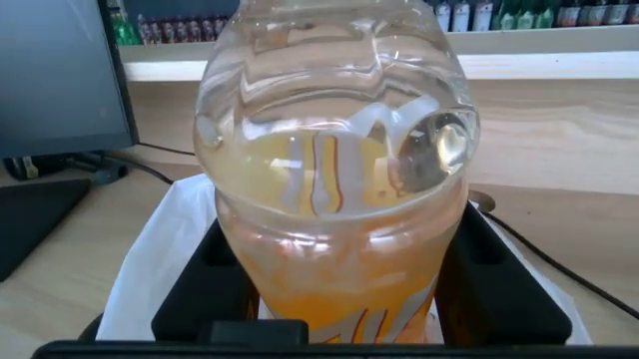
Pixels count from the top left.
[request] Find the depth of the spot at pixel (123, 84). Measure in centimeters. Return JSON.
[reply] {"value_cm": 30.6}
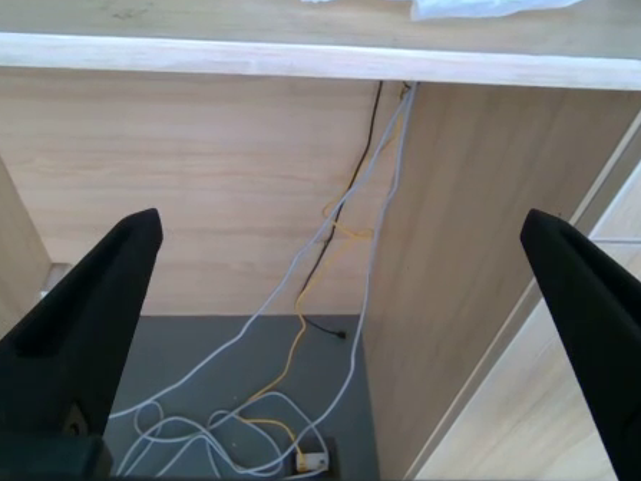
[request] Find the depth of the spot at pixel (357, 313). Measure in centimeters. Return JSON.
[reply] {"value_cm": 121.6}
